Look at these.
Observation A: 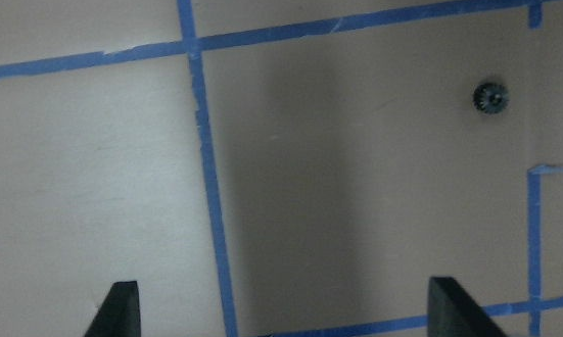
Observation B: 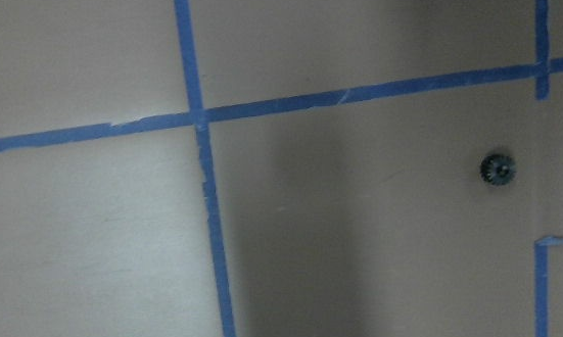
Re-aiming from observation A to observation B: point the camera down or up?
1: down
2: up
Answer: 2
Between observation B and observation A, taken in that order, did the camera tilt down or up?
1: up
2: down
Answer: 2
